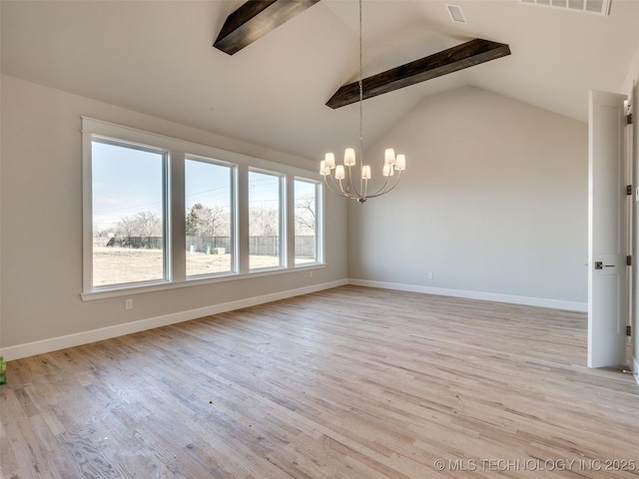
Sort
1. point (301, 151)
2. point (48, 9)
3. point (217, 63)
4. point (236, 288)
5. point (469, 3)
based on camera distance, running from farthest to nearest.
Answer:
point (301, 151), point (236, 288), point (217, 63), point (469, 3), point (48, 9)

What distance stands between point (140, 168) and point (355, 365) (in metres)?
3.78

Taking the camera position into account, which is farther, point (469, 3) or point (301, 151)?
point (301, 151)

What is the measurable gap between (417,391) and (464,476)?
0.85 meters

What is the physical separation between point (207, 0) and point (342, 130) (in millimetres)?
3487

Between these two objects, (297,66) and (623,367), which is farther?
(297,66)

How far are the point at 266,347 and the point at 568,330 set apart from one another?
3901mm

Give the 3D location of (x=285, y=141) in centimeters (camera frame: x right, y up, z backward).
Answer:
(-66, 187, -568)

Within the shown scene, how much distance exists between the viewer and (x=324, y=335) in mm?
3760

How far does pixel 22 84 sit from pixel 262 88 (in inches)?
105

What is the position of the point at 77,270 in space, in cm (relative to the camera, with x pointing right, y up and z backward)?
(-281, -37, -346)

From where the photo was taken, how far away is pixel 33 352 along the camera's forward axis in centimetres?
315

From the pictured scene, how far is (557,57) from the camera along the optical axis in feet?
10.9

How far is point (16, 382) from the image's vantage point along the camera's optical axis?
101 inches

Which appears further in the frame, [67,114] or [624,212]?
[67,114]

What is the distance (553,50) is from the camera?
324 centimetres

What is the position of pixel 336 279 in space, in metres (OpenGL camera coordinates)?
(0.43, -1.00, -7.38)

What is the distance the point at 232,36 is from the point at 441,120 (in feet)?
14.8

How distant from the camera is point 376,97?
5.71m

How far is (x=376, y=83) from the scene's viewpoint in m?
5.02

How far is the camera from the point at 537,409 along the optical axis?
7.09 ft

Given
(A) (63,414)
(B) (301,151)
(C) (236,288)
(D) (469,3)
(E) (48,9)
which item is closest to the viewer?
(A) (63,414)

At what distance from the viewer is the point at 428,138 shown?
250 inches
